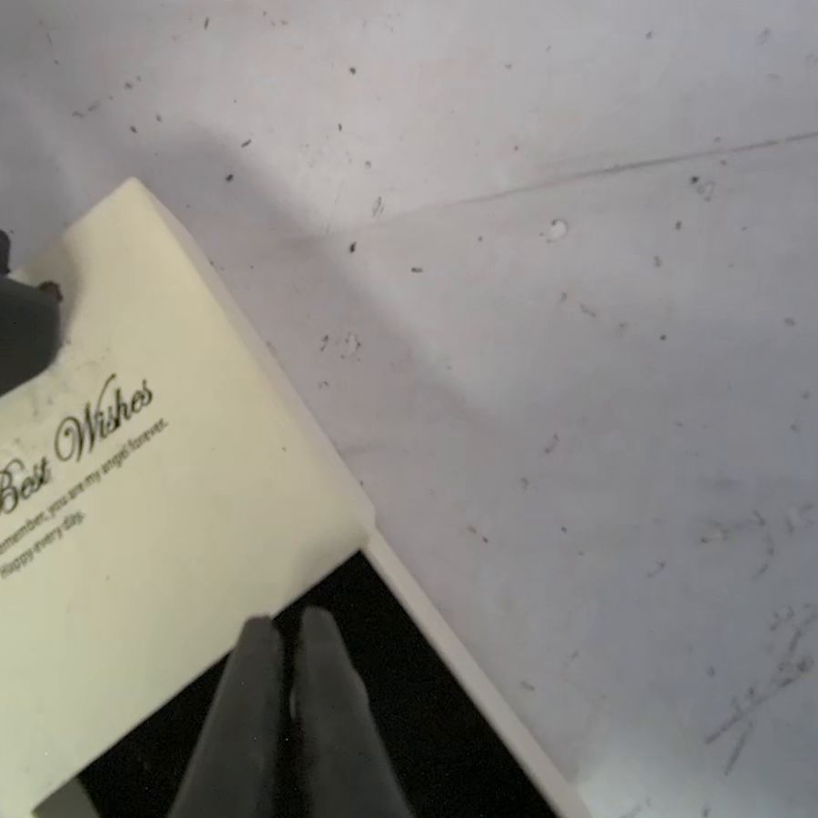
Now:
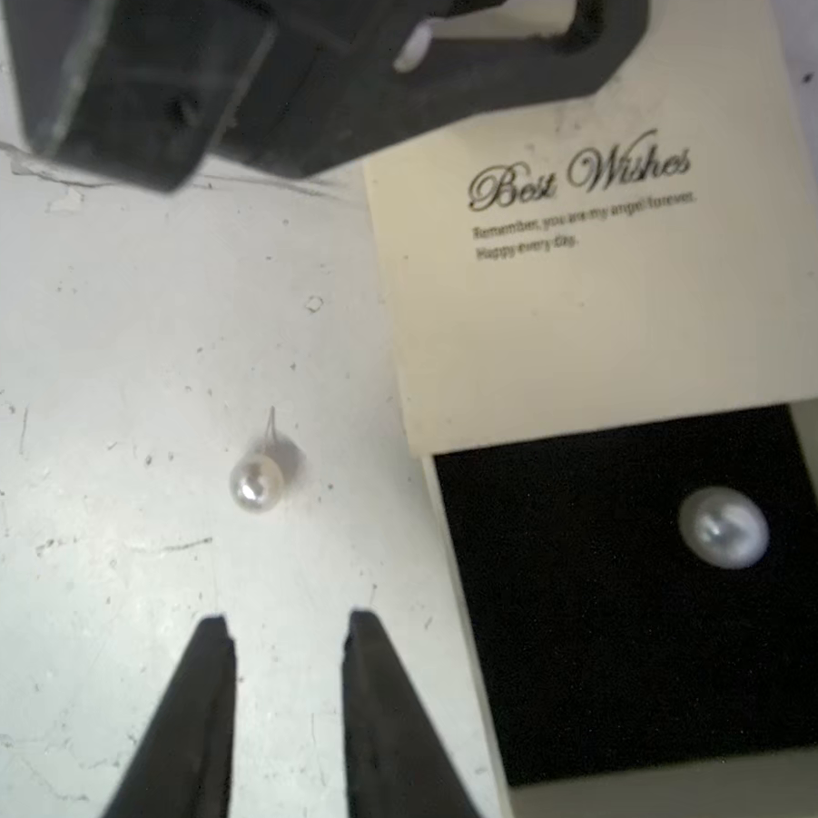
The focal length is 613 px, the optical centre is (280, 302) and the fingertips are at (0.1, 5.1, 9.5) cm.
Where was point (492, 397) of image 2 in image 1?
[58, 721]
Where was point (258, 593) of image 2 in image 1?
out of view
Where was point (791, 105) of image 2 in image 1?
[213, 298]
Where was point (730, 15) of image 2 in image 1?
[136, 241]
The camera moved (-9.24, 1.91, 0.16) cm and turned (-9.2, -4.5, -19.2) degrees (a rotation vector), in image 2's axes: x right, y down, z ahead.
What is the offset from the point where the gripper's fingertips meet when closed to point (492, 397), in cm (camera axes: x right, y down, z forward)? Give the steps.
Match in image 1: (58, 721)
Lens distortion: small
Corrected for the turn = (58, 721) rotated by (9.2, 4.5, 19.2) degrees = (29, 506)
Parallax in x = 29 - 492 = -463 px
Pixels from centre = 29 - 280 = -251 px
Depth = (focal length × move right - pixels from centre × move ahead) / parallax = (613 × (-9.24) - (-251) × 0.16) / (-463) = (-5664.12 - (-40.16)) / (-463) = -5623.96 / (-463) = 12.1 cm
Right of the camera = (x - centre x) × depth / focal length = (492 - 280) × 12.1 / 613 = 4.2 cm
Down from the camera = (y - centre y) × depth / focal length = (397 - 302) × 12.1 / 613 = 1.9 cm
From the fingertips = (right, down, depth) - fingertips = (4.2, 1.9, 12.1) - (0.1, 5.1, 9.5) = (4.1, -3.2, 2.6) cm
If I closed now, would that point be between the fingertips? no
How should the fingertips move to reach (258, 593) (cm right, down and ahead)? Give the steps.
Match in image 1: out of view, so can't triangulate
Estimated depth ≈ 15.7 cm
Right of the camera ≈ -0.6 cm
Down from the camera ≈ 7.0 cm
From the fingertips = (right, down, depth) - fingertips = (-0.6, 7.0, 15.7) - (0.1, 5.1, 9.5) = (-0.7, 1.9, 6.2) cm
If I closed now, would that point be between the fingertips? no
